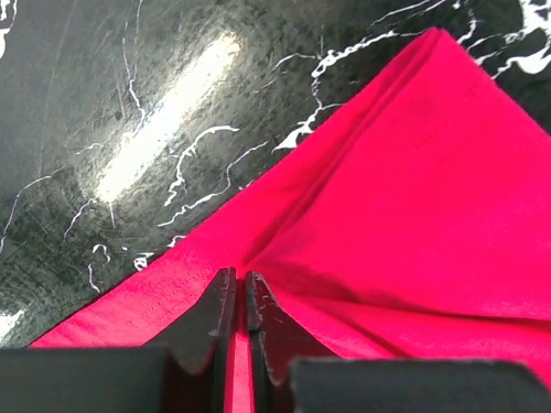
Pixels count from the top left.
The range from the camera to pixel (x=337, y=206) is 14.5 cm.
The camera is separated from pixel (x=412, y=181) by 14.1 cm.
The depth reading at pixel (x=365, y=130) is 13.9 cm.
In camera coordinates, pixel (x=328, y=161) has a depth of 14.4 cm.
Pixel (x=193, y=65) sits 14.4 cm from the camera.
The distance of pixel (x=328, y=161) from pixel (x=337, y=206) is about 1.5 cm.
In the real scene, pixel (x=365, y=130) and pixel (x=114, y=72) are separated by 8.7 cm, point to point.
